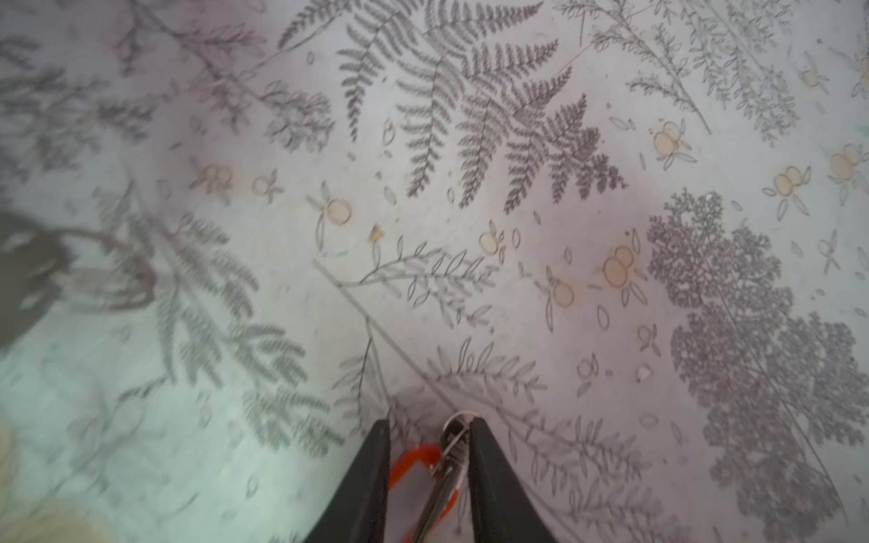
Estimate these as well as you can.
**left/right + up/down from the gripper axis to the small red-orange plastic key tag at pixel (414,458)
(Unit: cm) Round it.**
0 cm to the left, then 1 cm down

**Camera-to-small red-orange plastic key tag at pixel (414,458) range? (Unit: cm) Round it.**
10 cm

